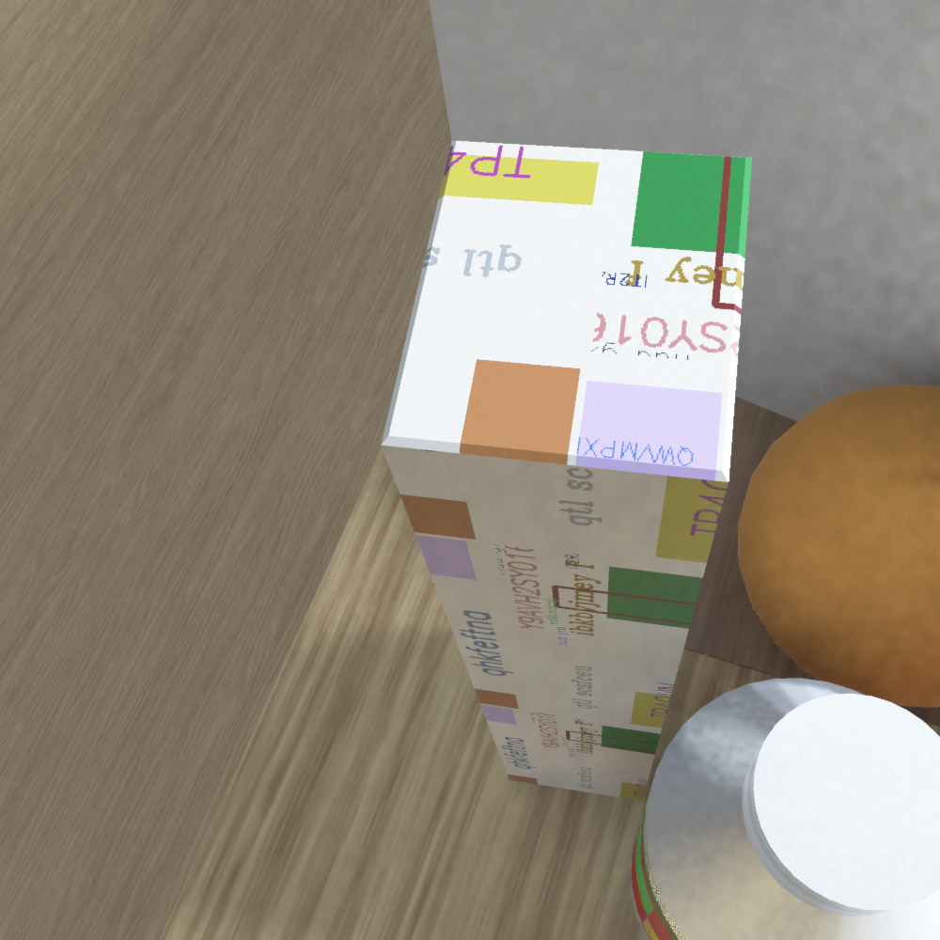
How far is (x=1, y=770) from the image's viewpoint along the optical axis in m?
0.981

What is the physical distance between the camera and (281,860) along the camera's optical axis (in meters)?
0.283

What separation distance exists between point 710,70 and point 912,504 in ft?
0.343

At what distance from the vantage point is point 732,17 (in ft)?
0.701

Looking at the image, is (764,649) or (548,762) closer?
(548,762)

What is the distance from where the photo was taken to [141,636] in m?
1.026

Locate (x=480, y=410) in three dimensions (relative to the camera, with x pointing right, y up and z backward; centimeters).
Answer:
(0.1, 0.6, -11.1)

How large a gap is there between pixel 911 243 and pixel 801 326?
0.048m

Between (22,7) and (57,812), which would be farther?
(22,7)

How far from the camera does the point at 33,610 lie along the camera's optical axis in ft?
3.446

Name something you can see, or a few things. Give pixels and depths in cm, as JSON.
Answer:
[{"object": "bottle", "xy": [792, 821], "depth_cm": 15.0}]

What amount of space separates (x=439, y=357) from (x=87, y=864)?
3.144ft

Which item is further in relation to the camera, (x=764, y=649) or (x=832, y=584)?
(x=764, y=649)

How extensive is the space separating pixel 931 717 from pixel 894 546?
0.256 feet

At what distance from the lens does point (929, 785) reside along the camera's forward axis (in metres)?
0.150

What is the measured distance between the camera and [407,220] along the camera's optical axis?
1.223 m

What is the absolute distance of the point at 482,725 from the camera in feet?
0.964

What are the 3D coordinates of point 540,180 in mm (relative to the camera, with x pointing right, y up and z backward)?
(8, 34, -124)
